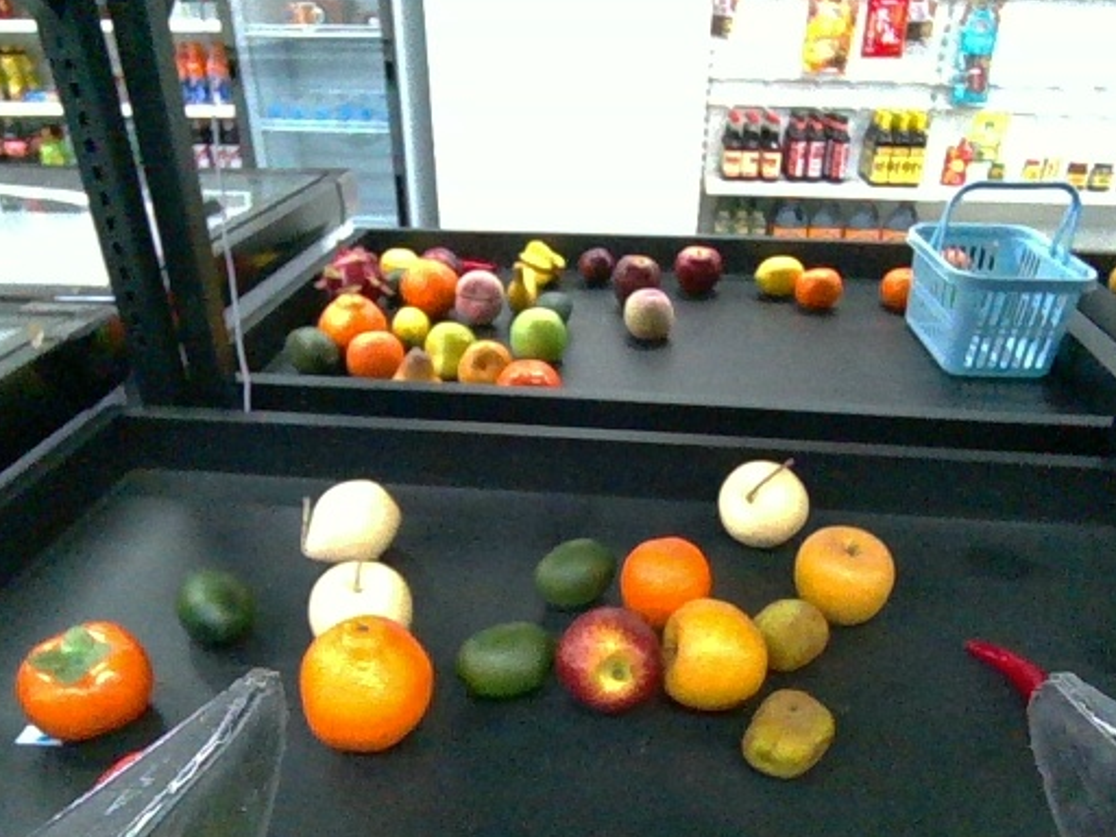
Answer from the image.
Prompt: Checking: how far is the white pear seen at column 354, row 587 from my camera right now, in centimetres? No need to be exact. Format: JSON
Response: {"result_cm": 72}

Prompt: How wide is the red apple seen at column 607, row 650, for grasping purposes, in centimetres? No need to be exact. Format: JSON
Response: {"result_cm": 8}

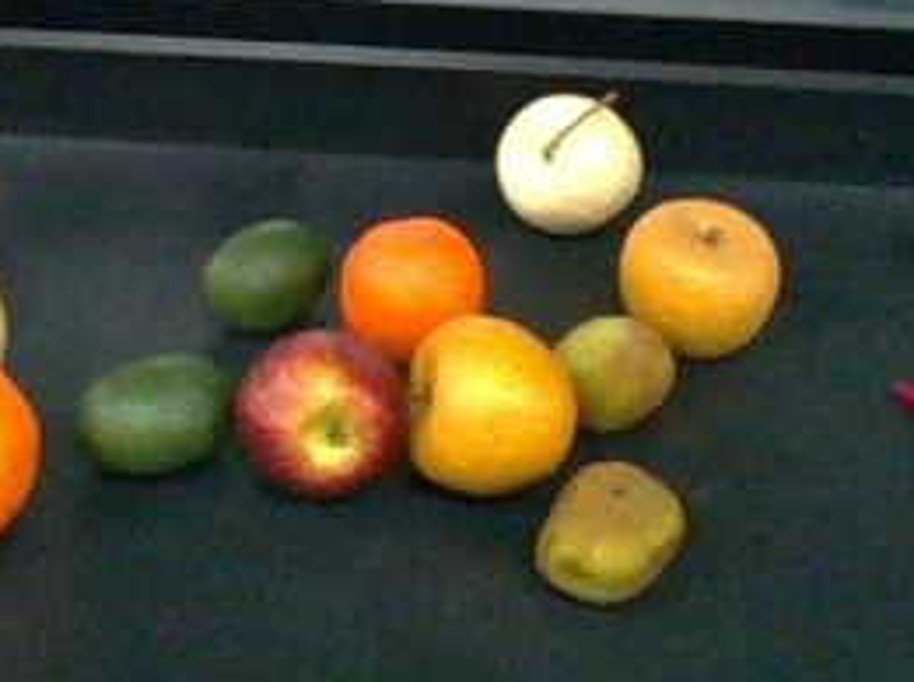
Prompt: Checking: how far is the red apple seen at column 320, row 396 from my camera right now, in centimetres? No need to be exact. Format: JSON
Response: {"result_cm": 66}

